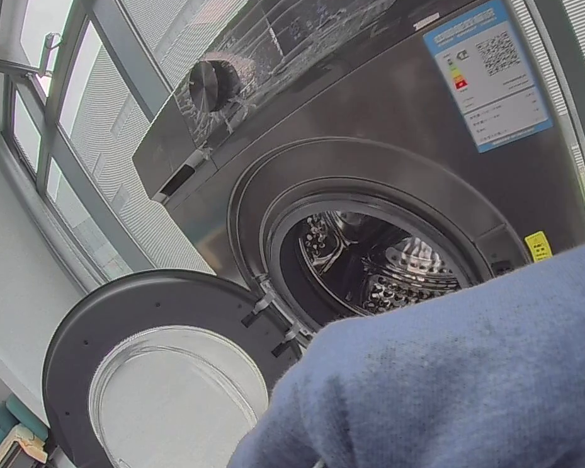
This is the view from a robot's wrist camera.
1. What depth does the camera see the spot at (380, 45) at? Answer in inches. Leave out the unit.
9.5
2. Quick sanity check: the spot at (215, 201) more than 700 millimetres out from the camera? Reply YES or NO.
NO
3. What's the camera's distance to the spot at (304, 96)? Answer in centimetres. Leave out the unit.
31.1
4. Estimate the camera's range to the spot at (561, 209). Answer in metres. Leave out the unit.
0.222
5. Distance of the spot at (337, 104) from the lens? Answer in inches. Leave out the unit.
11.7
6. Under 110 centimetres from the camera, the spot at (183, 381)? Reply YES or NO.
YES
